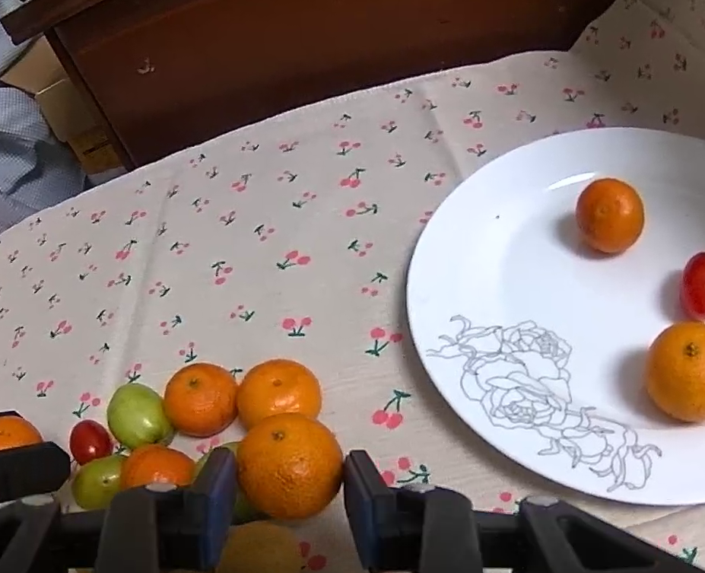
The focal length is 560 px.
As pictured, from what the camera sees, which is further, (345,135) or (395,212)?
(345,135)

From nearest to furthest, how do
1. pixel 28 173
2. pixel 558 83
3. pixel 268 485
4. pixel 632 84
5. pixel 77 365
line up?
pixel 268 485 < pixel 77 365 < pixel 632 84 < pixel 558 83 < pixel 28 173

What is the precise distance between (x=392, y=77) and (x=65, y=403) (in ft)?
1.034

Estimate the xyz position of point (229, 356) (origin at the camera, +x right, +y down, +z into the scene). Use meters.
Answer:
(-0.057, 0.032, 0.257)

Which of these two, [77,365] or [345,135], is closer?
[77,365]

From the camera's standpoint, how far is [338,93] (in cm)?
41.5

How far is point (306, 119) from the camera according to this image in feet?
1.257

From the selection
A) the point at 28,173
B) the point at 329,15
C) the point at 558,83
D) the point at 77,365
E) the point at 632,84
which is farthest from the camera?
the point at 28,173

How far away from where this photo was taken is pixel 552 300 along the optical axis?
0.225 metres

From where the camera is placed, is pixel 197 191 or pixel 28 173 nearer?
pixel 197 191

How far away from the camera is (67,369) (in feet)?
0.929

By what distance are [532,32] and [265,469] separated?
35.8 cm

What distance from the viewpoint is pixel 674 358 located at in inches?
6.38

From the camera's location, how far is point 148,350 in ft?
0.898

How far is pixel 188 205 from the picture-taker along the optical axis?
0.355m

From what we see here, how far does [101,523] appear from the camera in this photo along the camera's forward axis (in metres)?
0.083

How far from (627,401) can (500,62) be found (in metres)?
0.262

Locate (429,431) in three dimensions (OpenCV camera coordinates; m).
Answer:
(0.029, 0.053, 0.204)

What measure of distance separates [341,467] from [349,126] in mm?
269

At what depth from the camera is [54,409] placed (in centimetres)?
26.4

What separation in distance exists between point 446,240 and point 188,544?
192 millimetres

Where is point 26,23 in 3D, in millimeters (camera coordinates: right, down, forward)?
(-247, -213, 356)

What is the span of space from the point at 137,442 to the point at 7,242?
11.54 inches
